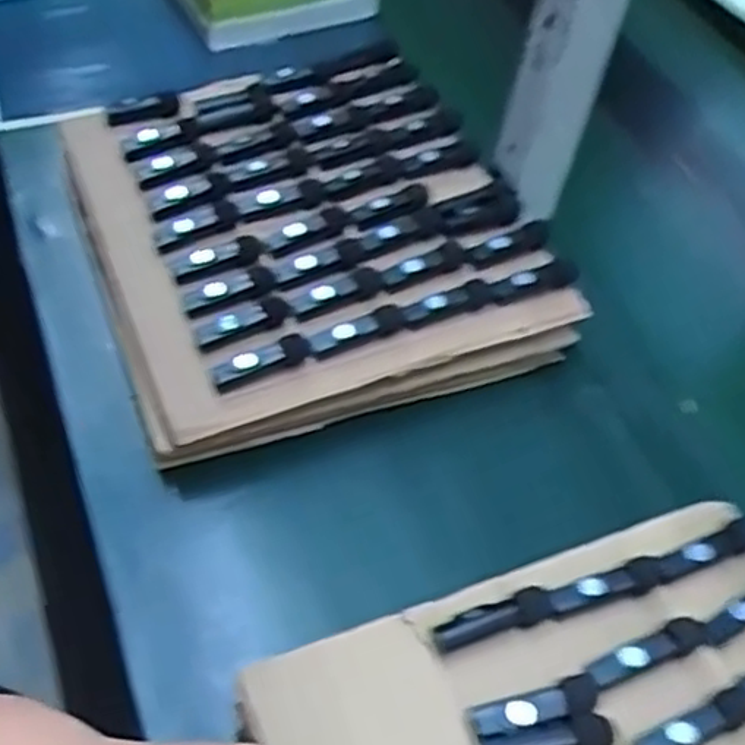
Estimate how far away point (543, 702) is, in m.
0.416
